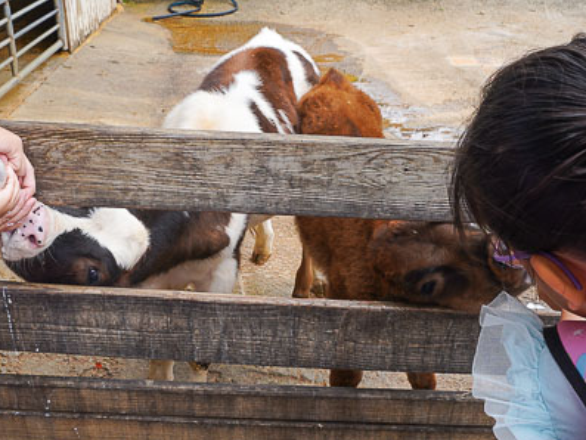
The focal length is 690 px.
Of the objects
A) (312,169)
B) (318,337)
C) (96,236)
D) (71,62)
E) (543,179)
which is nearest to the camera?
(543,179)

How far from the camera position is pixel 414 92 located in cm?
789

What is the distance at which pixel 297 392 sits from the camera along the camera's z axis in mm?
2133

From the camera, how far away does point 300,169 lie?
1717 mm

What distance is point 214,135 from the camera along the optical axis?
5.55ft

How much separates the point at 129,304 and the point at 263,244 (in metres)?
2.82

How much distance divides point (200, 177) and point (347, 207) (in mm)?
379

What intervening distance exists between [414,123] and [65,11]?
15.5ft

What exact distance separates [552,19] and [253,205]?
10425 millimetres

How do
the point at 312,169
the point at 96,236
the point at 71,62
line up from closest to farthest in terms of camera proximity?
the point at 312,169 → the point at 96,236 → the point at 71,62

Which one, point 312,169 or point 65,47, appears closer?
point 312,169

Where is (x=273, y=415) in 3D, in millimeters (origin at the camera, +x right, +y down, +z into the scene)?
(-67, 608, 2157)

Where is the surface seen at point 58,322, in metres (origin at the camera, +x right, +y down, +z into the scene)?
(-0.70, 0.30, 2.01)

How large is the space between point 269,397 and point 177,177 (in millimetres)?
802

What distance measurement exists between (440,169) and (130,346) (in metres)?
1.04

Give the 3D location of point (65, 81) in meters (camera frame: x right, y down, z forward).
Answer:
(-2.57, -1.55, 7.57)

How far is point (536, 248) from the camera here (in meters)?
1.10

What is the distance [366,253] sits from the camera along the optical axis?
3.03 meters

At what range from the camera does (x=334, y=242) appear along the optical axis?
130 inches

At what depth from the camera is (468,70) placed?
862 cm

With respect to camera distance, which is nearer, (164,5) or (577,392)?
(577,392)

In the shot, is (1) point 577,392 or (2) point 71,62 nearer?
(1) point 577,392

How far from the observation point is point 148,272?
10.3ft
